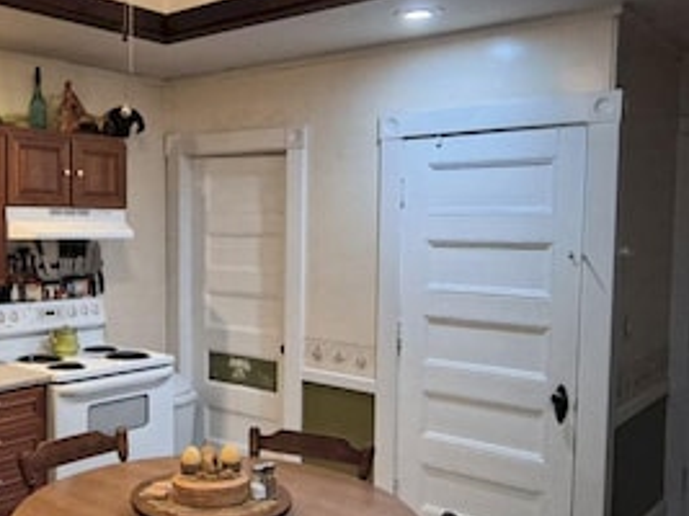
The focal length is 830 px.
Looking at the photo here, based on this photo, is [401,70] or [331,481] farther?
[401,70]

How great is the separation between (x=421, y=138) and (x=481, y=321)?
0.83m

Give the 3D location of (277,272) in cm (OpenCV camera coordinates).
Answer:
(-35, 7, 432)

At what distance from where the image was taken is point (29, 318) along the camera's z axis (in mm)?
3822

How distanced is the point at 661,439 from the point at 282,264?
1.99 m

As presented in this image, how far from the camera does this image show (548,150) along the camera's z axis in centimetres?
351

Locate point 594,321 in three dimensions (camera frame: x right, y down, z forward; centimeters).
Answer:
(94, 25, 348)

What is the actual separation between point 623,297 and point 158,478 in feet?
6.96

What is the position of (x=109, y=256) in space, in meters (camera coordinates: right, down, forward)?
(-1.25, -0.01, 4.32)

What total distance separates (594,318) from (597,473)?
616 mm

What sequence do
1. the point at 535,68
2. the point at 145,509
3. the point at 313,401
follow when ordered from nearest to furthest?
the point at 145,509 → the point at 535,68 → the point at 313,401

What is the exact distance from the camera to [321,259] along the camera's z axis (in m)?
4.12

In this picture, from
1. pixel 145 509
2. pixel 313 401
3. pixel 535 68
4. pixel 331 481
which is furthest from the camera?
pixel 313 401

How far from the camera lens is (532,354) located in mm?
3621

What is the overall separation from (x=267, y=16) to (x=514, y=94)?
1.05 metres

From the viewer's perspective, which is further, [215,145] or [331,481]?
[215,145]

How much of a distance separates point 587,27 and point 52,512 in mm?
2635

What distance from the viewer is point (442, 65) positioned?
148 inches

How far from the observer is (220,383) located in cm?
454

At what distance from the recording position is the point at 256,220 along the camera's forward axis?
436 centimetres

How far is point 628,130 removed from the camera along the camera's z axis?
353cm

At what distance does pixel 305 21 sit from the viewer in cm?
343

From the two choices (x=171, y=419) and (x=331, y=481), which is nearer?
(x=331, y=481)
